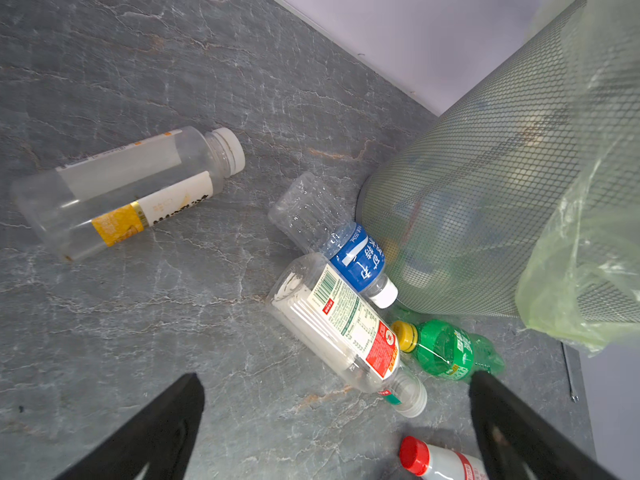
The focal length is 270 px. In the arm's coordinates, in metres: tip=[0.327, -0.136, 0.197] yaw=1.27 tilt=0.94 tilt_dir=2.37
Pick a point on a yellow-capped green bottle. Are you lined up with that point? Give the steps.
Yellow-capped green bottle: pixel (452, 352)
Going straight down, the gripper lands at: (222, 357)
Gap right in the image ≈ 0.243 m
Gap up in the image ≈ -0.001 m
Image right, in the arm's axes = (cos(yaw), sin(yaw)) = (cos(1.27), sin(1.27)) = (0.296, 0.955)
Image up, in the arm's axes = (-sin(yaw), cos(yaw)) = (-0.955, 0.296)
Move = gap right × image right + gap up × image up = 0.243 × (0.296, 0.955) + (-0.001) × (-0.955, 0.296) = (0.073, 0.232) m
Target = tip + move = (0.327, -0.136) + (0.073, 0.232) = (0.400, 0.096) m
Distance to move = √(0.073² + 0.232²) = 0.243 m
Lined up (within 0.02 m)? 0.243 ≥ 0.02, so no
